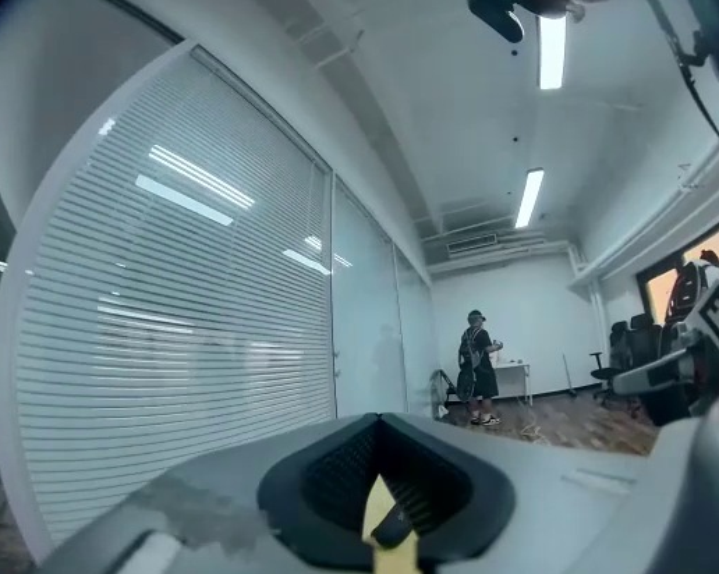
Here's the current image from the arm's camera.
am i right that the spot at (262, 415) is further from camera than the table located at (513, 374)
No.
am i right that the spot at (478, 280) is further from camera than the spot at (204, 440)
Yes.
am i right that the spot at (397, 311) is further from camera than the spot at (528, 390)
No.
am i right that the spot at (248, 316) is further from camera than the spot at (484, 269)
No.
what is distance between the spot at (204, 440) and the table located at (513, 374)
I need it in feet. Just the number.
13.2
